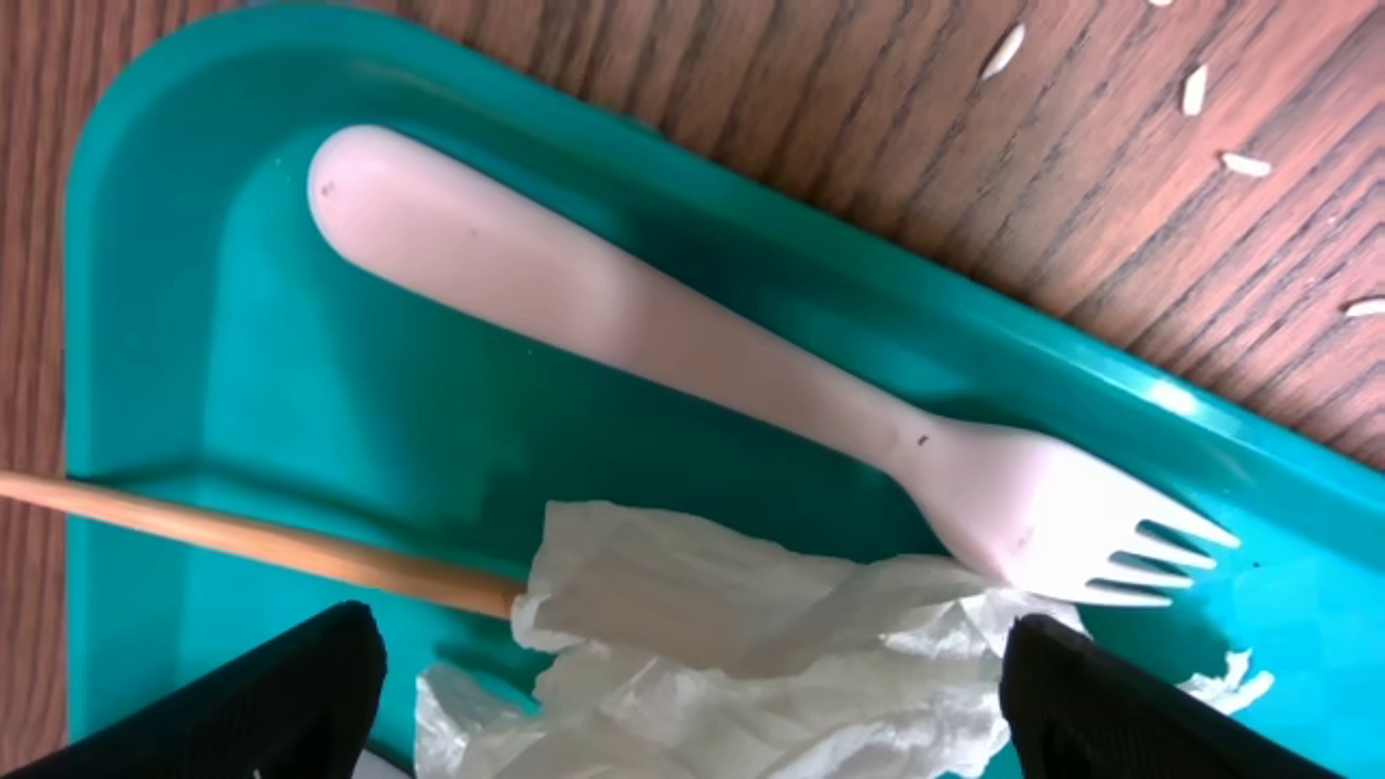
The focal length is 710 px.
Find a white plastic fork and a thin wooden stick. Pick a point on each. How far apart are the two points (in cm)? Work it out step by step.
White plastic fork: pixel (1035, 511), depth ≈ 10.7 cm
Thin wooden stick: pixel (472, 591), depth ≈ 12.7 cm
Gap across the image ≈ 9.4 cm
Depth gap = 12.7 - 10.7 = 2.0 cm
Total distance = √(gap across the image² + depth gap²) = √(9.4² + 2.0²) = 9.6 cm
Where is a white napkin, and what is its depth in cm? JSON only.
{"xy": [771, 663], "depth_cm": 10.8}
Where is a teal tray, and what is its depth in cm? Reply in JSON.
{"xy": [291, 397], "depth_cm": 13.1}
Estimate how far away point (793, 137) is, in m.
0.102
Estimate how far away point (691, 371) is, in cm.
11.0
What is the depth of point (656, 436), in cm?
12.5
